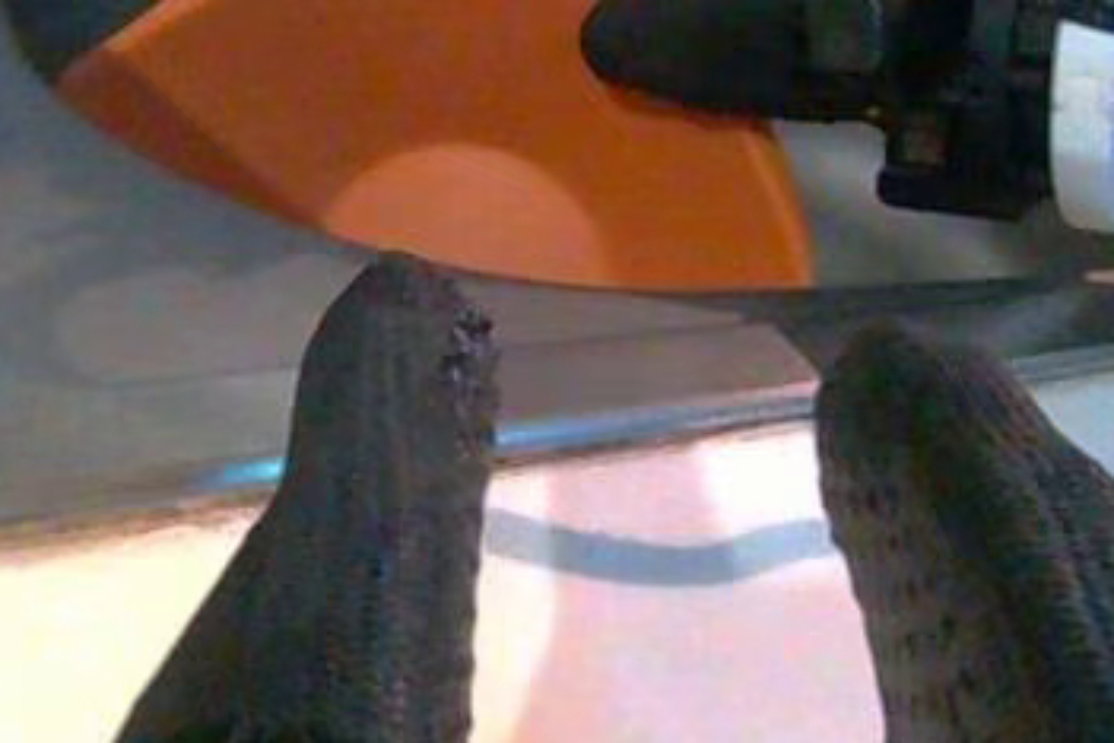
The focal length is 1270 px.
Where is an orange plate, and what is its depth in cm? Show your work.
Pixel: (379, 80)
Edge pixels: (108, 40), (757, 121)
Apparent size = √((757 - 108)² + (121 - 40)²) = 654 px
Actual size ≈ 14.3 cm
Distance from the camera = focal length × actual size / apparent size = 1270 × 14.3 / 654 = 27.8 cm
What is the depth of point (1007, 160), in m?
0.228
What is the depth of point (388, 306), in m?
0.093
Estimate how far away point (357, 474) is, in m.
0.075
